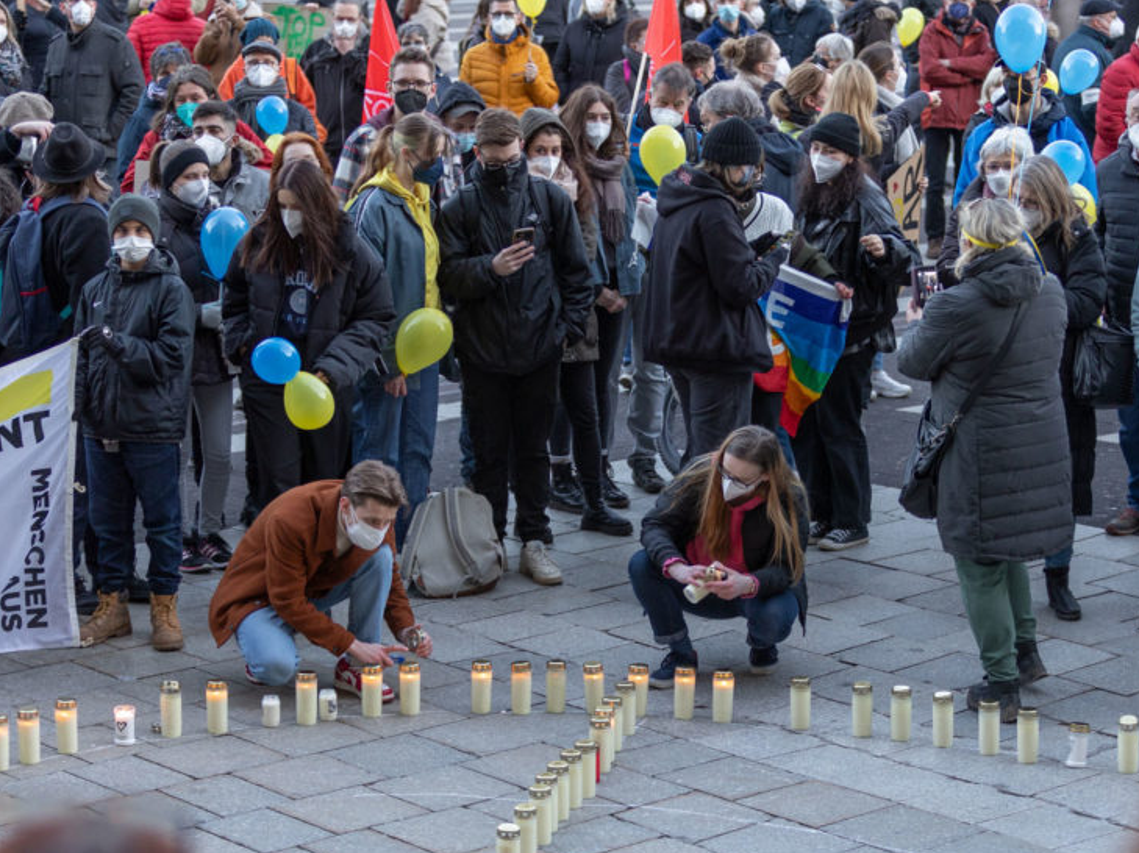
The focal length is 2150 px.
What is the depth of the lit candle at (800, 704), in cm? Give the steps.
Edges: (800, 676), (800, 732)
Physical size: about 21.2 cm
Size in the image = 732 - 676 = 56 px
Distance from the camera = focal length * physical size / size in the image = 2150 * 21.2 / 56 = 813.9 cm
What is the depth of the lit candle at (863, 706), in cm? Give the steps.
Edges: (862, 681), (862, 738)
Physical size: about 21.9 cm
Size in the image = 738 - 681 = 57 px
Distance from the camera = focal length * physical size / size in the image = 2150 * 21.9 / 57 = 826.1 cm
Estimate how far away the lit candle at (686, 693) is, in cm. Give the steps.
Edges: (685, 666), (683, 720)
Physical size: about 21.1 cm
Size in the image = sqrt((685 - 683)^2 + (720 - 666)^2) = 54 px
Distance from the camera = focal length * physical size / size in the image = 2150 * 21.1 / 54 = 840.1 cm
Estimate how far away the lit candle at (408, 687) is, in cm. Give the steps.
Edges: (409, 660), (409, 716)
Physical size: about 21.9 cm
Size in the image = 716 - 660 = 56 px
Distance from the camera = focal length * physical size / size in the image = 2150 * 21.9 / 56 = 840.8 cm
